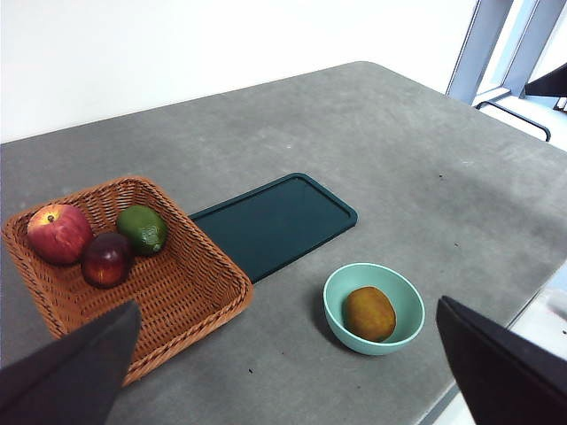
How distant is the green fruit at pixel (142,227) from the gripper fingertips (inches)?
Something like 17.5 inches.
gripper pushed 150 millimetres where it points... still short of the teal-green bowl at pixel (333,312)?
Yes.
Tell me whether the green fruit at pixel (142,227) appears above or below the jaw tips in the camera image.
The green fruit at pixel (142,227) appears above the jaw tips in the camera image.
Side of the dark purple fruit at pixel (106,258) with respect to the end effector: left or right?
Easy: left.
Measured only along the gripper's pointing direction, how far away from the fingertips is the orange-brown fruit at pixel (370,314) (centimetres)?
Approximately 30.0 centimetres.
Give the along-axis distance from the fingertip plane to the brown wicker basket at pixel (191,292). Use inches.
That'd be 13.5 inches.
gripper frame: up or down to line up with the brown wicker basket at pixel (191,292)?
Move down.
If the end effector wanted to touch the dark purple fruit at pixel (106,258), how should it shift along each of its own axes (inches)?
Move 8.6 inches left, 5.8 inches down and 12.7 inches forward.
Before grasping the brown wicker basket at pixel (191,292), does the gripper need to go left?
Yes.
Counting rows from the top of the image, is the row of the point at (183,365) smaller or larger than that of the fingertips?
The row number is larger for the point at (183,365).
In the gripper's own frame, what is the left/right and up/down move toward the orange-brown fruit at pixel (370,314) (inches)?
You'd move 3.7 inches right and 8.2 inches down.
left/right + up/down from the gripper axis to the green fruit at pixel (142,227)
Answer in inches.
The alignment correction needed for the green fruit at pixel (142,227) in the gripper's frame is 7.6 inches left and 5.1 inches down.
